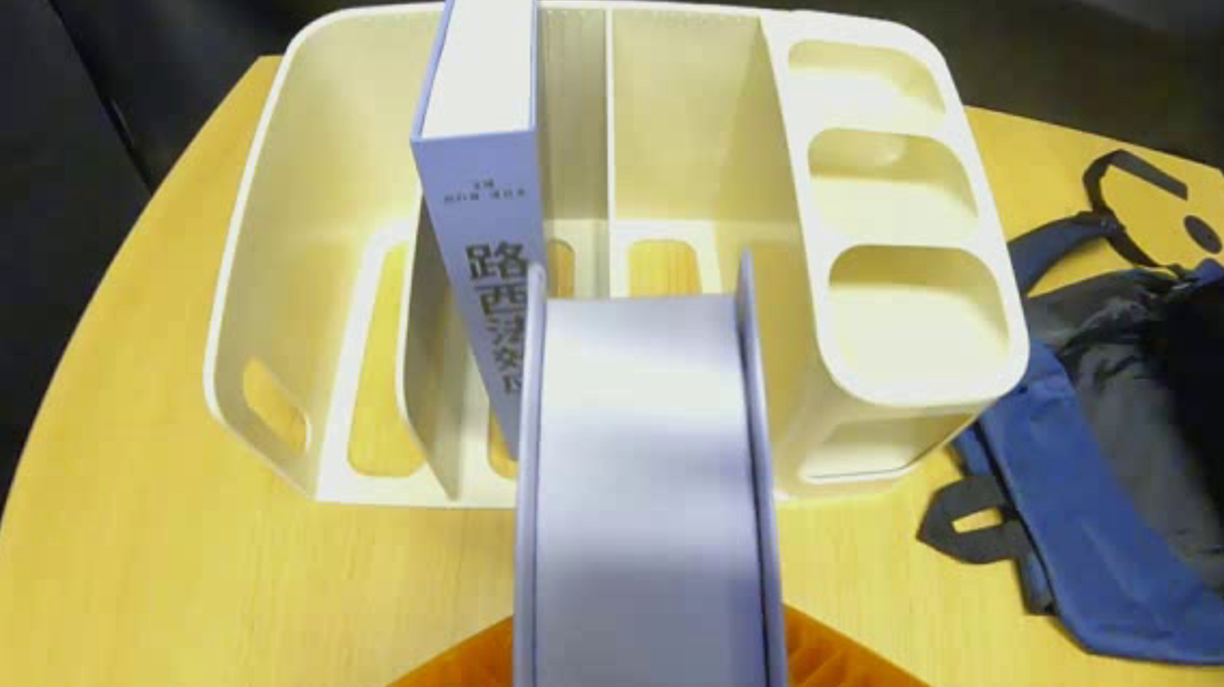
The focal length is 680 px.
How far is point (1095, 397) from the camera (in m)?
0.398
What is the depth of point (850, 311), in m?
0.292
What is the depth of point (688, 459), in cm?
12.9
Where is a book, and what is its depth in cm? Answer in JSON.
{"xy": [473, 123], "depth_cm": 17.4}
